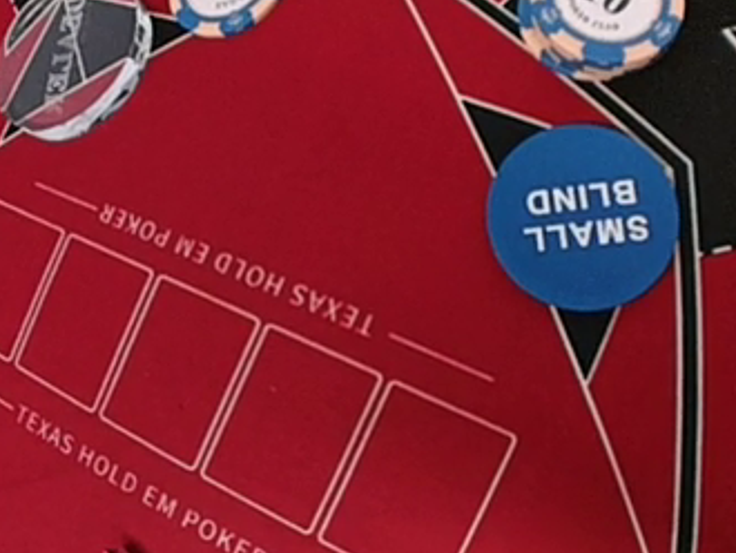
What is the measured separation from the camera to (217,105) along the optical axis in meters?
0.225

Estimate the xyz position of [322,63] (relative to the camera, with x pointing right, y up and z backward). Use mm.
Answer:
(-13, 62, -218)

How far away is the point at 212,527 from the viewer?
19.7 cm

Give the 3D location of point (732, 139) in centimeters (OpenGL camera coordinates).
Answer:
(9.5, 3.7, -18.5)

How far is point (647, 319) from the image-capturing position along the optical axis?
181 mm

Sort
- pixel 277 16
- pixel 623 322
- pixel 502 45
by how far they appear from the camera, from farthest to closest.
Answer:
pixel 277 16 > pixel 502 45 > pixel 623 322

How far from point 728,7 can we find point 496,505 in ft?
0.488

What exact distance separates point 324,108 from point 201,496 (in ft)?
0.371

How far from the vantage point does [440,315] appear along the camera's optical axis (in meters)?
0.194

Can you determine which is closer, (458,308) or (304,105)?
(458,308)

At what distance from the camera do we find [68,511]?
0.209m

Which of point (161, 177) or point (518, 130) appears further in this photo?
point (161, 177)

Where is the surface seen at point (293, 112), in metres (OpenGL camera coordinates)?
(-0.021, 0.047, -0.217)

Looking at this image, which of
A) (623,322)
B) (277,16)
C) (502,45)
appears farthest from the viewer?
(277,16)

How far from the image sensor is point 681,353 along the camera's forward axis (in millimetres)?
177

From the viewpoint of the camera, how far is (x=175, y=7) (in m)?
0.234

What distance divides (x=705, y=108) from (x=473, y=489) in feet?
0.380

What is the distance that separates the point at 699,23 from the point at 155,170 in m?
0.163

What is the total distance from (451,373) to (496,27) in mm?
97

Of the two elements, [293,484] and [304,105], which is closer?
[293,484]

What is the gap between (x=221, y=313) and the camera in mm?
209

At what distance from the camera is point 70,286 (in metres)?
0.224

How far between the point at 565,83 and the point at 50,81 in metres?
0.163
